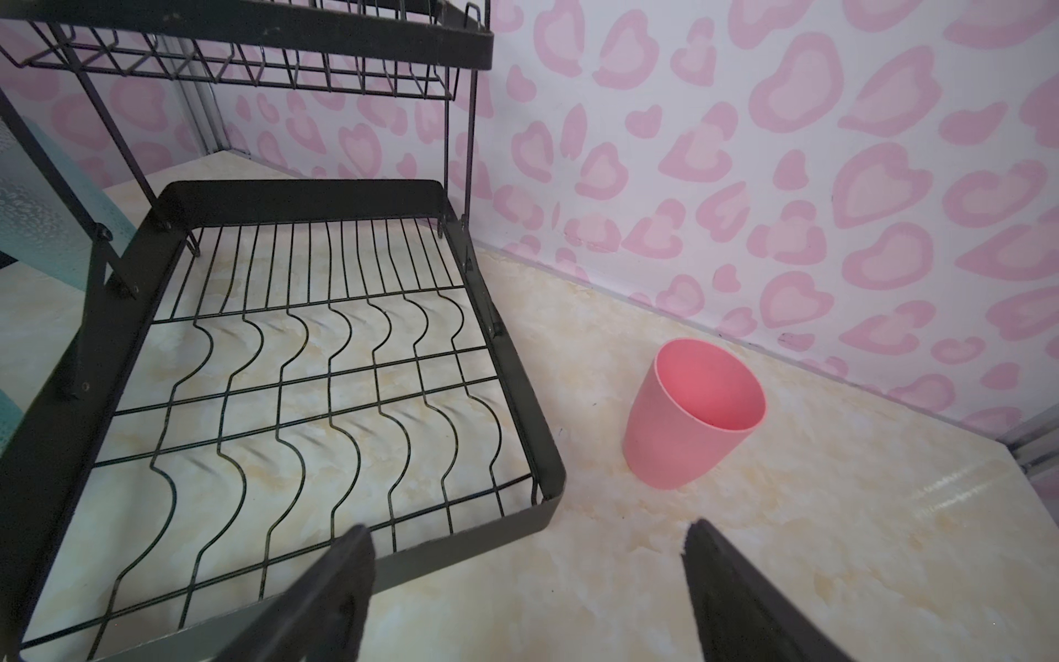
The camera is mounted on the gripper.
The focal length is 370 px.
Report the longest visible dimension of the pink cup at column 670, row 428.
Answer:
11.7 cm.
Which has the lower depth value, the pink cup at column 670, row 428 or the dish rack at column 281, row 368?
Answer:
The pink cup.
